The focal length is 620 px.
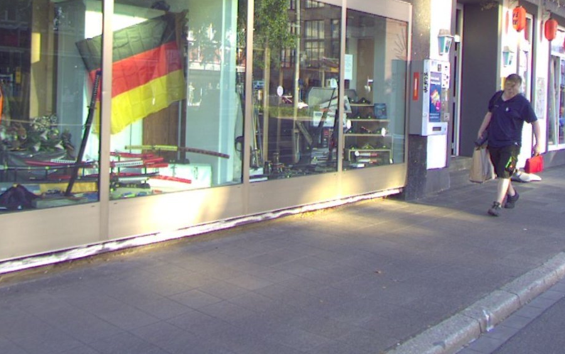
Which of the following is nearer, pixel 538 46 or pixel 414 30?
pixel 414 30

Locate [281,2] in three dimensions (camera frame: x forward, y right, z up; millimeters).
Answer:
(10564, -10, 2866)

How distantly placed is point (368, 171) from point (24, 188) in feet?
15.1

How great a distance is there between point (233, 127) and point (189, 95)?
2.06 ft

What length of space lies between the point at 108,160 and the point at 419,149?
5.22 meters

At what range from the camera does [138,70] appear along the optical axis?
20.0 ft

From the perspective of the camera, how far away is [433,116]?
893 cm

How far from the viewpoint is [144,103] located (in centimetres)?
619

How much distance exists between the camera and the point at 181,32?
256 inches

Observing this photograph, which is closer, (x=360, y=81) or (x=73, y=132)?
(x=73, y=132)

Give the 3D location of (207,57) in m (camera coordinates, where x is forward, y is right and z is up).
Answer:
(6.22, -0.76, 1.16)

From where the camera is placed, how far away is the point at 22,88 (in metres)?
5.74

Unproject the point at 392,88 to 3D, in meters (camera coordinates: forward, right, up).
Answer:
(9.21, 1.58, 1.23)

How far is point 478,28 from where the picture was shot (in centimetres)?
1223

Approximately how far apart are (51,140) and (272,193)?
2.30 metres

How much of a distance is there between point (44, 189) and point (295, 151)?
4.01 meters

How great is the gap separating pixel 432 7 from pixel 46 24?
5.75 m

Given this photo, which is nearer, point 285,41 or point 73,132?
point 73,132

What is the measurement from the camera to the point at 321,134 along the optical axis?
27.7 feet

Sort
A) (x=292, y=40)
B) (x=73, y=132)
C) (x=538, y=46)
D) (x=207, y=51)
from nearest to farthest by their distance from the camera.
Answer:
(x=73, y=132), (x=207, y=51), (x=292, y=40), (x=538, y=46)

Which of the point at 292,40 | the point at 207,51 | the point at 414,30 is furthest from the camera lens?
the point at 292,40

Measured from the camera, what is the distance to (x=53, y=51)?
231 inches

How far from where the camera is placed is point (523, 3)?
12.7m
